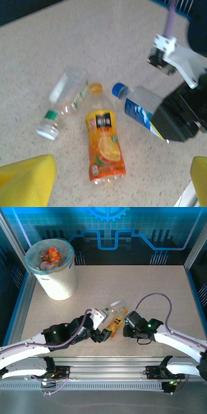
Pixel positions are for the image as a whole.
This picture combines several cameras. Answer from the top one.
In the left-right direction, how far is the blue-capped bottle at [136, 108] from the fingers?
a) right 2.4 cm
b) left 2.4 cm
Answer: a
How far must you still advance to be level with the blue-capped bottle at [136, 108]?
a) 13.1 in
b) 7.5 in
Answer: b
